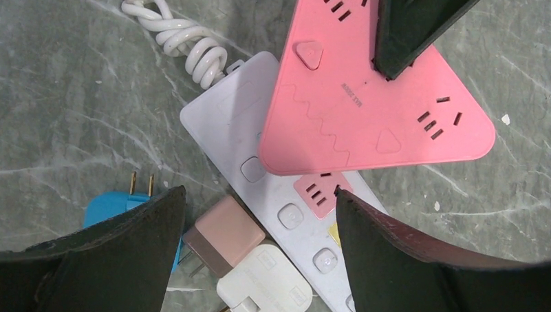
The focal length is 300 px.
the spot at [174, 15] distance to camera	22.1 centimetres
measured depth of the spot at [104, 226]	9.3 centimetres
the spot at [541, 102] camera depth	28.5 centimetres
camera-nearest of the spot at [389, 12] and the spot at [190, 156]	the spot at [389, 12]
distance between the spot at [389, 12] and the spot at [174, 15]	15.4 centimetres
depth of the spot at [451, 149]	16.7 centimetres
depth reading for the spot at [334, 241]	21.5 centimetres
straight-line distance the spot at [104, 226] to the spot at [451, 149]	17.3 centimetres
